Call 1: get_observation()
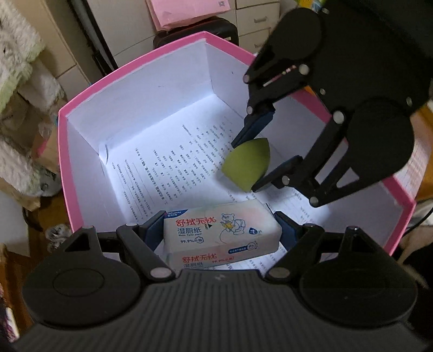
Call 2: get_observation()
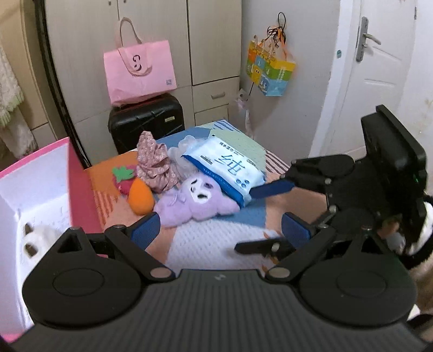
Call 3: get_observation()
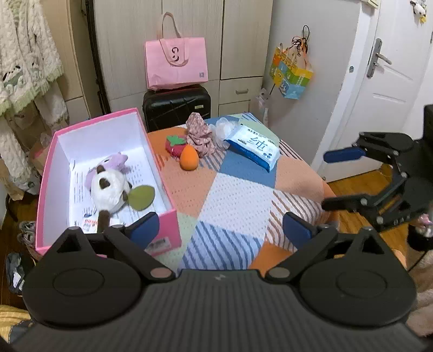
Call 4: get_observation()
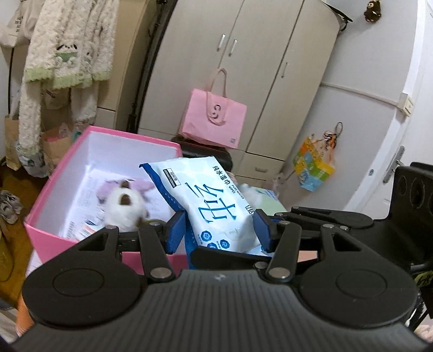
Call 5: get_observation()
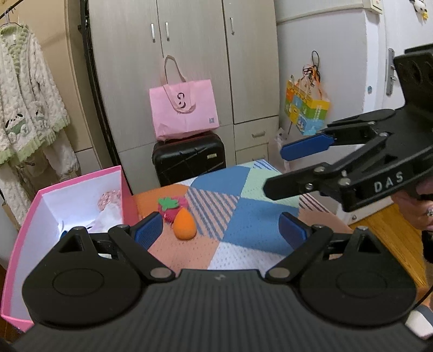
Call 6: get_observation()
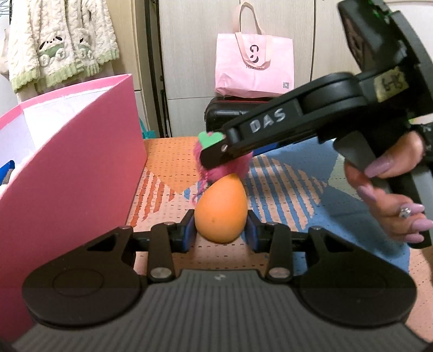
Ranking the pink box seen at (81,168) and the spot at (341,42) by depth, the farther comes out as the spot at (341,42).
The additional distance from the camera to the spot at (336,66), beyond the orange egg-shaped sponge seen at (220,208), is 26.5 in.
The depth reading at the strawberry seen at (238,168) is 6.4 in.
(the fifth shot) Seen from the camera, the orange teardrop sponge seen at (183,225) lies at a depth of 12.6 in.
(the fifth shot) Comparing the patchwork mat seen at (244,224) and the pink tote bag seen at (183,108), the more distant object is the pink tote bag.
